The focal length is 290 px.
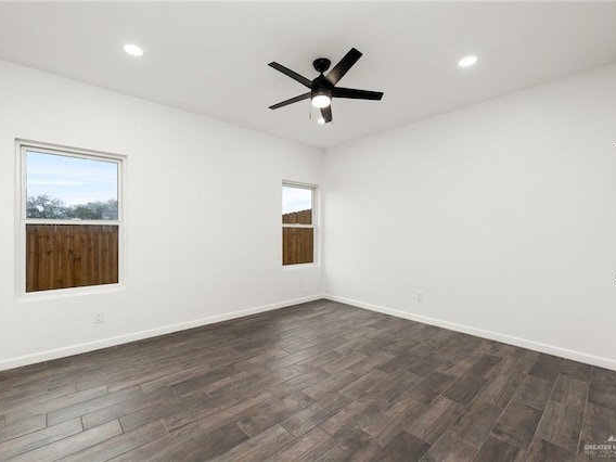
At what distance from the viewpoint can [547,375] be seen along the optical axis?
2.63 m

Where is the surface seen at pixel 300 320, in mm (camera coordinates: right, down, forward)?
(-106, 1249, 4116)

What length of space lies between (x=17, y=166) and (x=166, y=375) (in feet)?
7.90

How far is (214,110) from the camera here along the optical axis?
3.70 meters

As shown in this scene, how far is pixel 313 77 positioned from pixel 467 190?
7.52ft

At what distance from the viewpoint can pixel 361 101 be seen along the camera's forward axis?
11.4 ft

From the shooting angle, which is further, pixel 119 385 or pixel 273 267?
pixel 273 267

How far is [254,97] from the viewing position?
335 cm

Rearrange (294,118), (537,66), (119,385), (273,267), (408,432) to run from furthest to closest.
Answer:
(273,267) → (294,118) → (537,66) → (119,385) → (408,432)

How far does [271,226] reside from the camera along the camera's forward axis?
4703 mm

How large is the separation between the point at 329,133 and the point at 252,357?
3407 mm

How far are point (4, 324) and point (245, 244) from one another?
261cm

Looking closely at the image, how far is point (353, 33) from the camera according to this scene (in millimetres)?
2287

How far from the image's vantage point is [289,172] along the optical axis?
4949 millimetres

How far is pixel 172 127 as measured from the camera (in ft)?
11.8

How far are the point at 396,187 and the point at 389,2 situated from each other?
269 cm

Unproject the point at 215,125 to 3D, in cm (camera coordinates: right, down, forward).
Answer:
(-128, -145, 401)

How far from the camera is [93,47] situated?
94.9 inches

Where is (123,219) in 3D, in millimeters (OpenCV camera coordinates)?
(-2099, -129, 3276)

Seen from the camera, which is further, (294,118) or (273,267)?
(273,267)

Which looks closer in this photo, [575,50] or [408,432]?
[408,432]

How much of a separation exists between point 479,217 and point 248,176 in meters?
3.11

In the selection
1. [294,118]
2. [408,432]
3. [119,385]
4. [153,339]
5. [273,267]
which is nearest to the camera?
[408,432]
